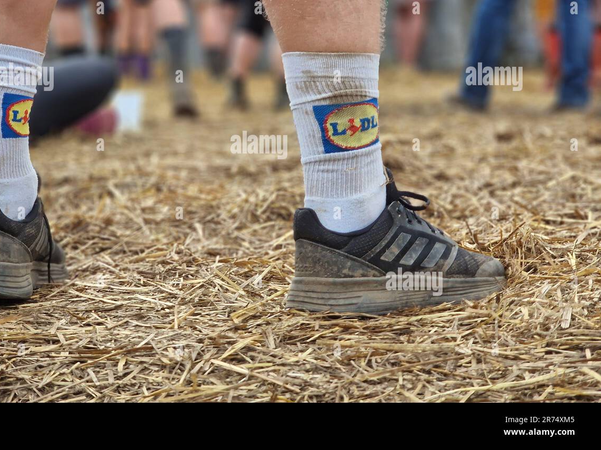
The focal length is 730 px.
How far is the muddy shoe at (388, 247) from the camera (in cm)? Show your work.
Edge pixels: (286, 302), (505, 270)
Physical span across the line of sight ≈ 34.4 cm
Apparent span = √((505 - 286)² + (302 - 270)²) = 221 px
Distance from the camera = focal length × physical span / apparent span = 730 × 34.4 / 221 = 113.6 cm
